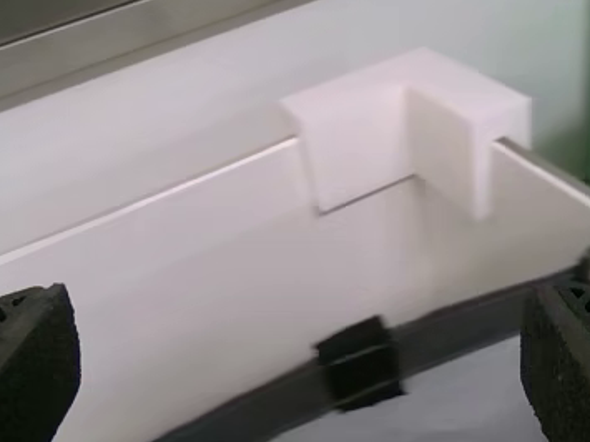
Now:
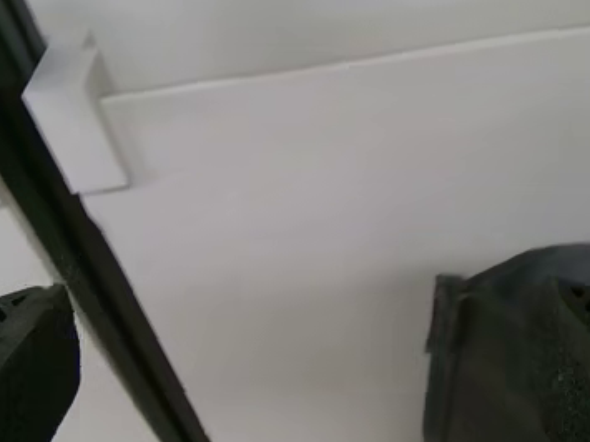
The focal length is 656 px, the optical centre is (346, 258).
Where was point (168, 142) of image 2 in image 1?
out of view
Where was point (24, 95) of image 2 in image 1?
out of view
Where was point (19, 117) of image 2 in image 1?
out of view
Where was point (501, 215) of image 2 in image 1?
[78, 408]
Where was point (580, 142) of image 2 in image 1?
[116, 323]
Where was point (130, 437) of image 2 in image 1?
out of view
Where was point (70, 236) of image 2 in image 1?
out of view
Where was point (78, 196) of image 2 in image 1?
out of view
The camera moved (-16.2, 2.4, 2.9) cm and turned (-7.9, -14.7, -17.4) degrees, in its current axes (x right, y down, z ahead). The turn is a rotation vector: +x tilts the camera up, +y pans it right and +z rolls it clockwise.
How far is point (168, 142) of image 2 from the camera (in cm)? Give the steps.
In image 1: out of view, so can't triangulate
Estimated depth ~ 33.9 cm
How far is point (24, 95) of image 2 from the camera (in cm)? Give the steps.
In image 1: out of view, so can't triangulate
Estimated depth ~ 30.0 cm
